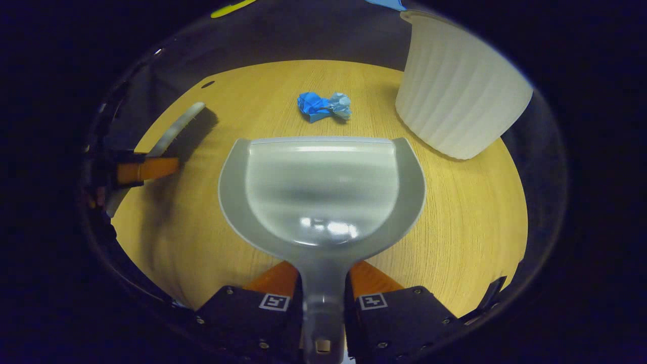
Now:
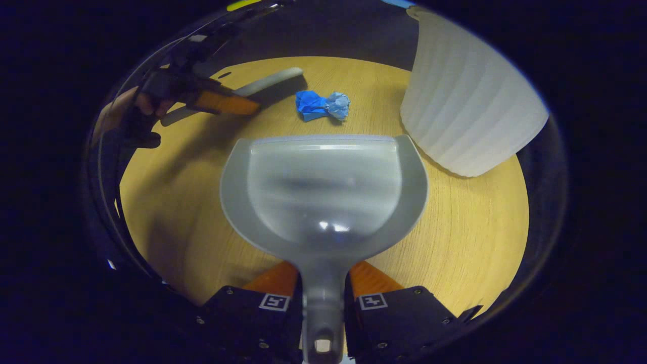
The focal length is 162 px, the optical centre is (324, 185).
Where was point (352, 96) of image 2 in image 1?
[349, 96]
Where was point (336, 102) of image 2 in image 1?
[340, 102]
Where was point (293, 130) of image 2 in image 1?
[301, 131]
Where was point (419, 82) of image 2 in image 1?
[414, 80]
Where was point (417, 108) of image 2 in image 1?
[415, 104]
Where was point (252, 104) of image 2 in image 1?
moved
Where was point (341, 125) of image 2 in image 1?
[346, 123]
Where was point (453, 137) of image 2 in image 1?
[450, 127]
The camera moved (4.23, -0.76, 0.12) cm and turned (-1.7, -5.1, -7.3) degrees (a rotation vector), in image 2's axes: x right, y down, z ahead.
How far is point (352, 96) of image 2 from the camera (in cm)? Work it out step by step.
Same point in image 1: (349, 96)
Lens distortion: too large to triangulate
Estimated depth ≈ 24.8 cm
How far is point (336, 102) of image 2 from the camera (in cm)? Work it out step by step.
Same point in image 1: (340, 102)
Lens distortion: too large to triangulate
Estimated depth ≈ 19.7 cm
